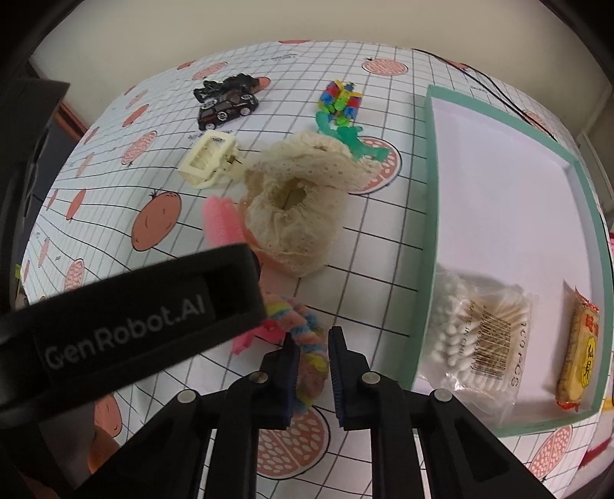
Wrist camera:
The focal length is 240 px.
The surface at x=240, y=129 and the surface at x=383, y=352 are 24.9 centimeters apart.
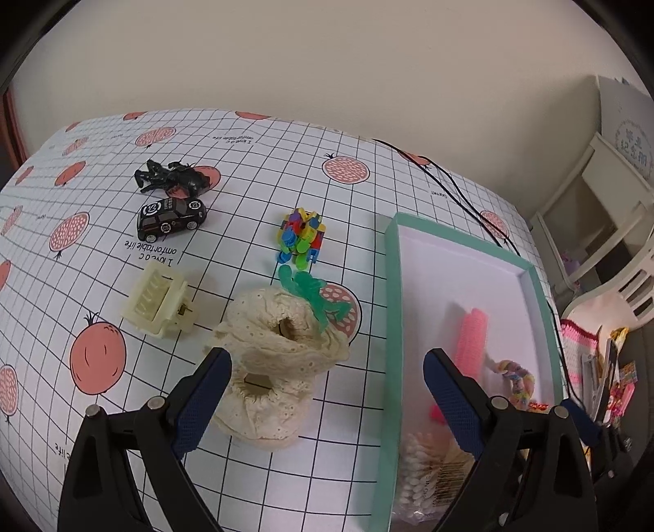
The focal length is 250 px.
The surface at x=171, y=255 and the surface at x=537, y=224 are 69.9 centimeters apart.
